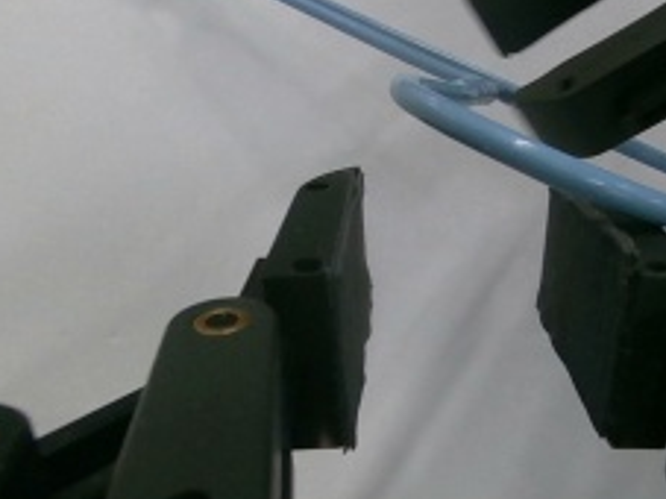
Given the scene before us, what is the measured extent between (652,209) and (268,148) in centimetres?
15.5

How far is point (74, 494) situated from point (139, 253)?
12.9cm

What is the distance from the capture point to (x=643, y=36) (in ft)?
0.403

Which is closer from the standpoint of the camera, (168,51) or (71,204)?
(71,204)

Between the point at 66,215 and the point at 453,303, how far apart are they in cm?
11.9

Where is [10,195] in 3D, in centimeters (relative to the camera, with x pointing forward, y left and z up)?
(20.4, 9.5, 1.6)

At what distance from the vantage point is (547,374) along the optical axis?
180 mm

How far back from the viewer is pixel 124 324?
18.0 cm

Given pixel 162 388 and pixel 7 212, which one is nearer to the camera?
pixel 162 388

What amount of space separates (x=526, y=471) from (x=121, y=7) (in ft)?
0.741

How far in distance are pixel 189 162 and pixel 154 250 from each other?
0.120 feet

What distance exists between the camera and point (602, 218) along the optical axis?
0.297 feet

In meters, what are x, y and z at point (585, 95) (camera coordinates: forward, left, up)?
(0.126, -0.052, 0.031)

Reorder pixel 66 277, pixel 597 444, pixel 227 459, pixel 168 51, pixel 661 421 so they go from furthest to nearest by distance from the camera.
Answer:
pixel 168 51 > pixel 66 277 > pixel 597 444 > pixel 661 421 > pixel 227 459

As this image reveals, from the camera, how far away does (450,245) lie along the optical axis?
20.6 centimetres

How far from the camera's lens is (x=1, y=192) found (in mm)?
204

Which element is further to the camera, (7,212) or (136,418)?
(7,212)

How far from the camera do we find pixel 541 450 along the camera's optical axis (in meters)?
0.165

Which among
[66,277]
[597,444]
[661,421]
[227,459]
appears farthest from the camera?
[66,277]

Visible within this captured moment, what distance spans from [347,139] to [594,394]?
0.159 metres

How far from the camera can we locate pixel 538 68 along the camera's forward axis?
0.267 metres

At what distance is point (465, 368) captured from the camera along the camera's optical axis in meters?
0.179

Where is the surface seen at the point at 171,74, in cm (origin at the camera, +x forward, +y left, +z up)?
(24.2, 5.7, 6.3)
